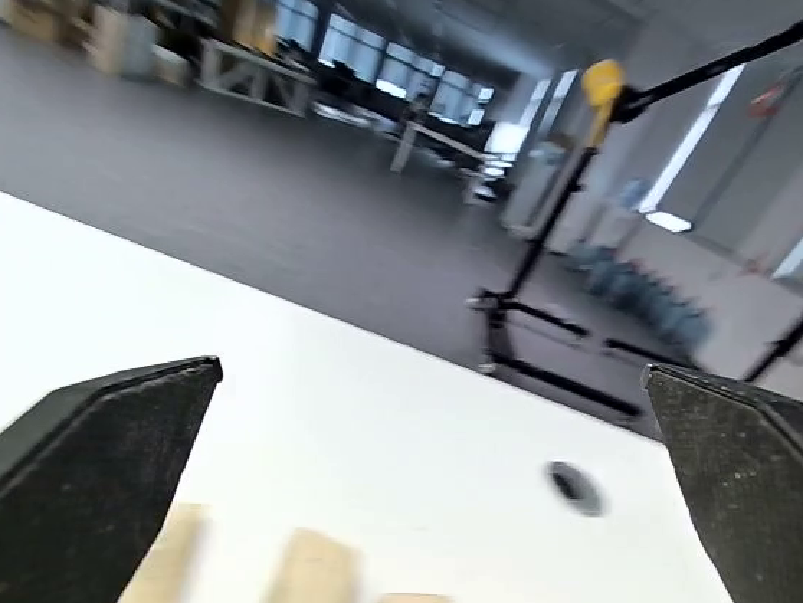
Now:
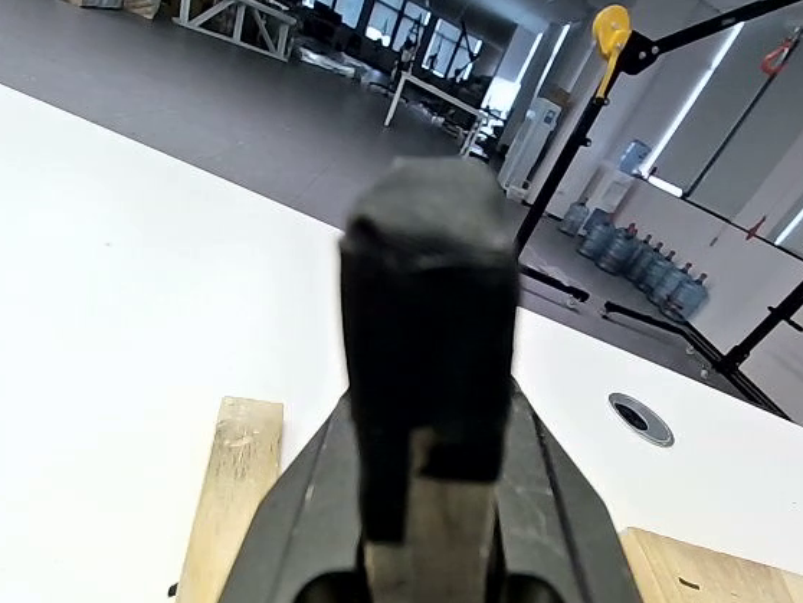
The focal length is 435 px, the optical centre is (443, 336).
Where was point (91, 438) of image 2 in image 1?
hidden
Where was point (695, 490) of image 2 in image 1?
[616, 563]
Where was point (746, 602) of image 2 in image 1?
out of view
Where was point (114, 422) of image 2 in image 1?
hidden
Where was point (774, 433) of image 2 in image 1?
hidden
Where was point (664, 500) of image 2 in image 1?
[578, 575]
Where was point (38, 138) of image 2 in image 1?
[35, 251]
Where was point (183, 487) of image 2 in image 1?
hidden
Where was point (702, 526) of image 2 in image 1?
[613, 601]
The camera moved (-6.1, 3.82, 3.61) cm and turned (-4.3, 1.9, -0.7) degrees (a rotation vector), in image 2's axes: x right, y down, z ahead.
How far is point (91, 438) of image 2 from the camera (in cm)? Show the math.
Match in image 1: hidden, so can't triangulate
Depth ≈ 15.7 cm
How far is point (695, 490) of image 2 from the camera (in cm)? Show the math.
Match in image 1: (616, 563)
Lens distortion: small
Without the rotation = (616, 563) rotated by (4.3, -1.9, 0.7) degrees = (591, 522)
Parallax in x = 591 - 695 = -104 px
Pixels from centre = 591 - 443 = 148 px
Depth = (focal length · move right - pixels from centre · move ahead) / parallax = (435 · (-6.1) - 148 · 3.61) / (-104) = (-2653.5 - 534.28) / (-104) = -3187.78 / (-104) = 30.7 cm
